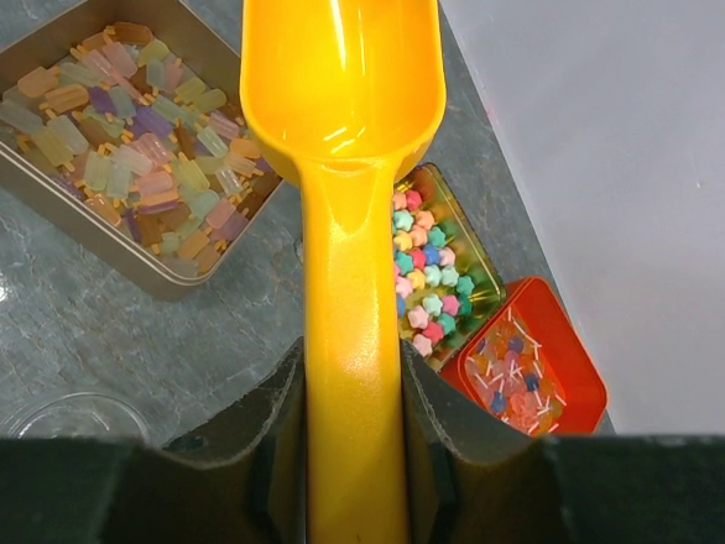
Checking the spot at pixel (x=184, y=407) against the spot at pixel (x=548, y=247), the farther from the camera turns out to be the spot at pixel (x=548, y=247).
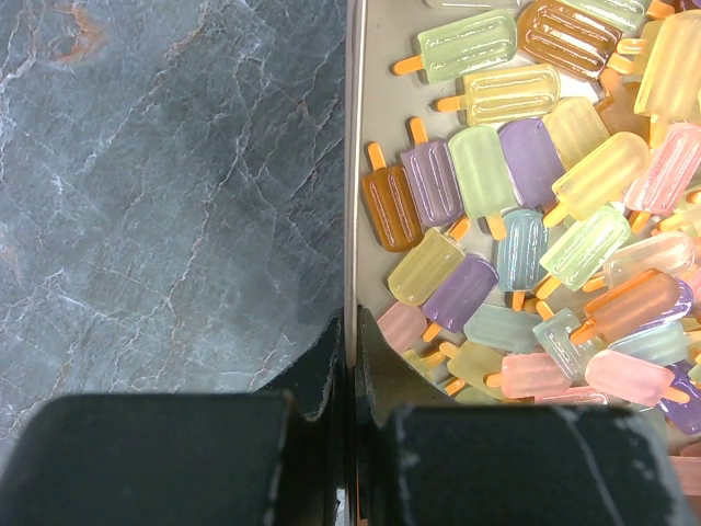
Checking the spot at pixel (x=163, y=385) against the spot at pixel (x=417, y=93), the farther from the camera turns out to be the spot at pixel (x=163, y=385).
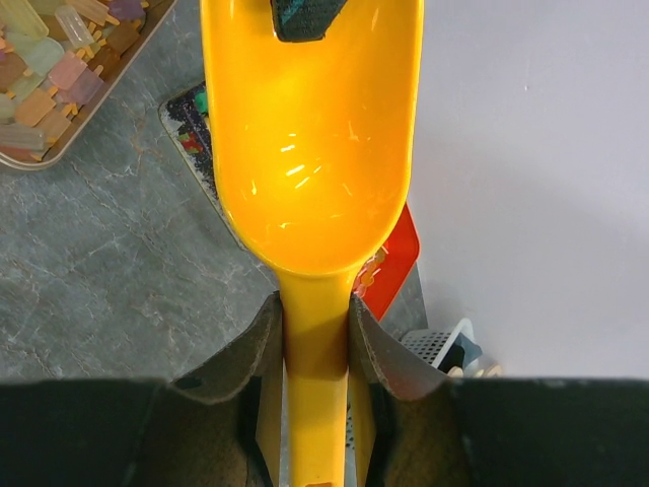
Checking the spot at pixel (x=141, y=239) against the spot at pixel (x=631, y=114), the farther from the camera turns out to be the spot at pixel (x=631, y=114).
